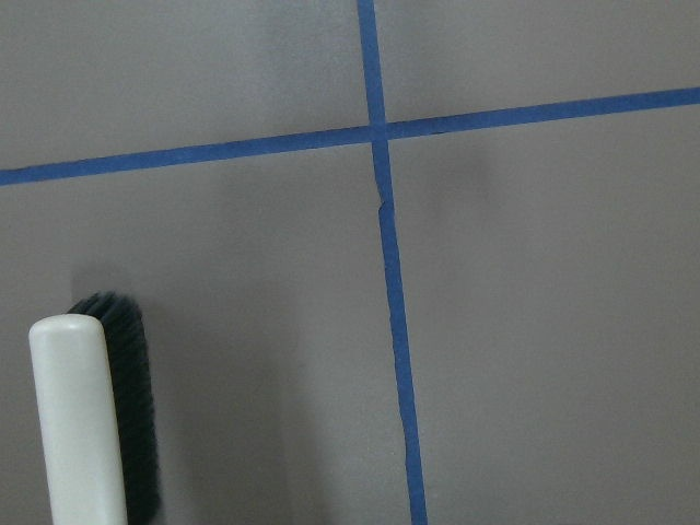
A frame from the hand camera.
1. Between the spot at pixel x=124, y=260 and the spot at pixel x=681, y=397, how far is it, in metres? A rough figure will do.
~0.36 metres.
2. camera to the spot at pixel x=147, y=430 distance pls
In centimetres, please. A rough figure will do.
~32 centimetres.
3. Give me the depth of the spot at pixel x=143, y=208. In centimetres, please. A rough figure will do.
~31 centimetres.
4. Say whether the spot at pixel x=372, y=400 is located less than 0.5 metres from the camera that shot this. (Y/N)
Y.
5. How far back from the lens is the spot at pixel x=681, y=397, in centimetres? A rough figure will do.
~32 centimetres.
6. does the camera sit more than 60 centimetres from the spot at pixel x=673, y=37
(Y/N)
N.
